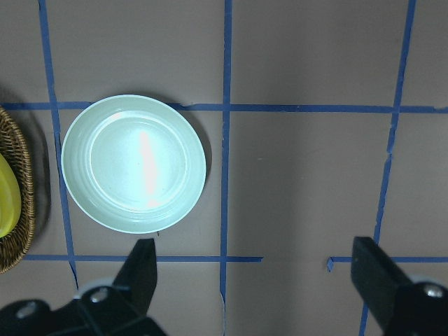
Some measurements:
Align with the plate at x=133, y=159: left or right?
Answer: Left.
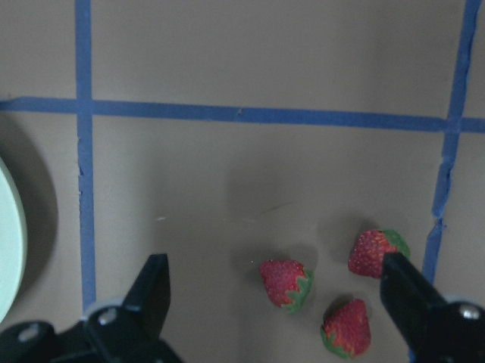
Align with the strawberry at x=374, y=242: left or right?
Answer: Right.
